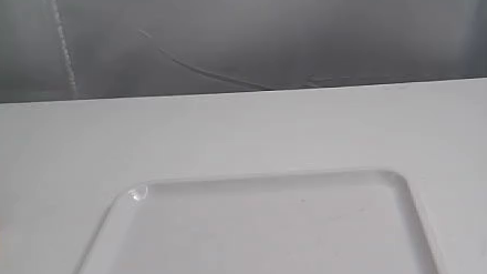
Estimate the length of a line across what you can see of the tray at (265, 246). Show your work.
Actual size ≈ 27.1 cm
Edge pixels: (80, 266), (434, 246)
Apparent size = √((434 - 80)² + (266 - 246)²) = 355 px
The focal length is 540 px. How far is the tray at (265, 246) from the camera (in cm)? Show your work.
Distance = focal length × actual size / apparent size = 540 × 27.1 / 355 = 41.2 cm
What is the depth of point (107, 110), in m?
0.679
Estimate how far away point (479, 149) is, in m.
0.552
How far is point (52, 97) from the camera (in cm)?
81.4
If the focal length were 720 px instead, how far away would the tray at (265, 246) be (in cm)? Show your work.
Distance = focal length × actual size / apparent size = 720 × 27.1 / 355 = 55.0 cm
